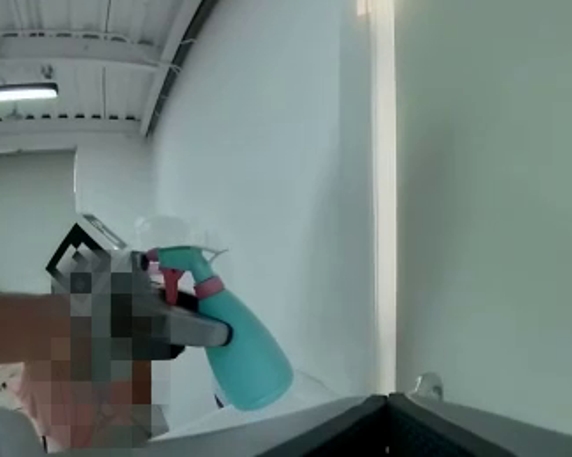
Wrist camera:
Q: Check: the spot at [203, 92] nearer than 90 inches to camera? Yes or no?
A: Yes.
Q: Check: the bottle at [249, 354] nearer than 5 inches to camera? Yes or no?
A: No.
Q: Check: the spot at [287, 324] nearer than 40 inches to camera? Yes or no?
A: Yes.
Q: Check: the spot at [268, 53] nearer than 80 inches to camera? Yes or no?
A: Yes.
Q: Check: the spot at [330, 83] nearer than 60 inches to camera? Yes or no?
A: Yes.
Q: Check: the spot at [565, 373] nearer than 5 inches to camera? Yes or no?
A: No.
